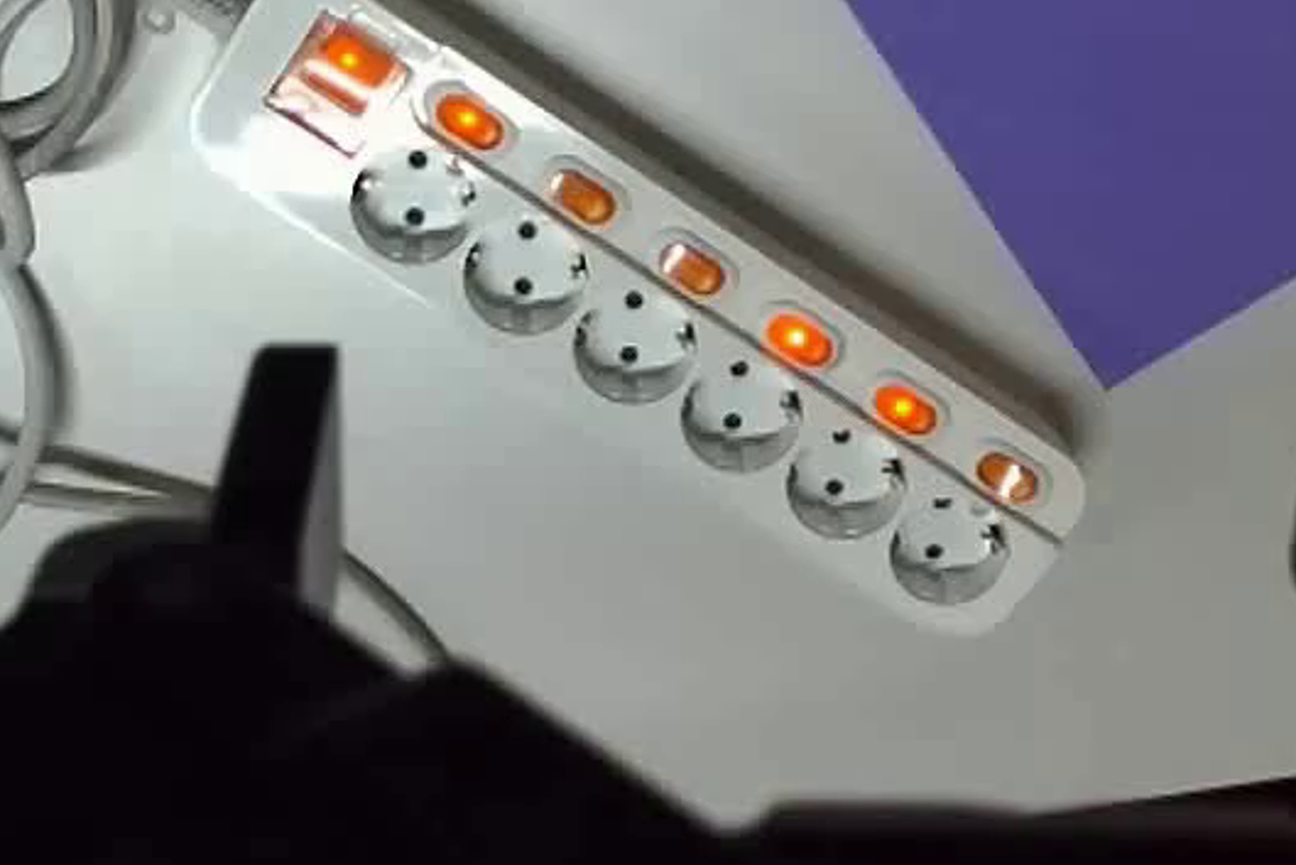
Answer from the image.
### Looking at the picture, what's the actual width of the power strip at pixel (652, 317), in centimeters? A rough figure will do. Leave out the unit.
8

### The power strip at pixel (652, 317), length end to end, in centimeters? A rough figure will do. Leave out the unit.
32

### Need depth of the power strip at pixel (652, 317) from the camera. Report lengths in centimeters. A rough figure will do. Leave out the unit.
58

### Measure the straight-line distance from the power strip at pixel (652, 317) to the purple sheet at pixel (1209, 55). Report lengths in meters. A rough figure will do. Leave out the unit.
0.20

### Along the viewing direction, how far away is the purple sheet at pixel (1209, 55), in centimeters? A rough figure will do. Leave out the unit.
57

